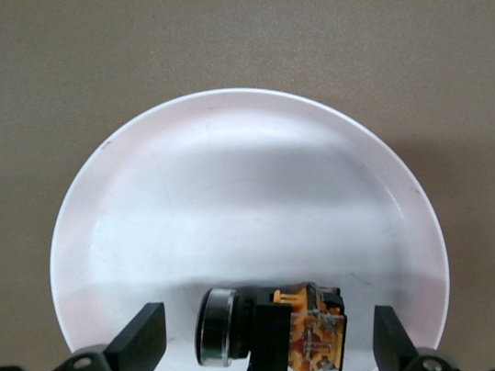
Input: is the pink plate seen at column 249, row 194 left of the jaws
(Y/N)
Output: Y
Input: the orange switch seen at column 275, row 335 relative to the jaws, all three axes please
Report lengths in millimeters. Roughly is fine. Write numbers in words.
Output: Two millimetres right, then six millimetres down, then eight millimetres back
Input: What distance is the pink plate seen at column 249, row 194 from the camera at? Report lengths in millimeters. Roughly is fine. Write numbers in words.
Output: One hundred seventy-three millimetres
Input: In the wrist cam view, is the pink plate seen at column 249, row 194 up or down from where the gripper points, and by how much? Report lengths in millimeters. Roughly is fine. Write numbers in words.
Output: Fifty-four millimetres up
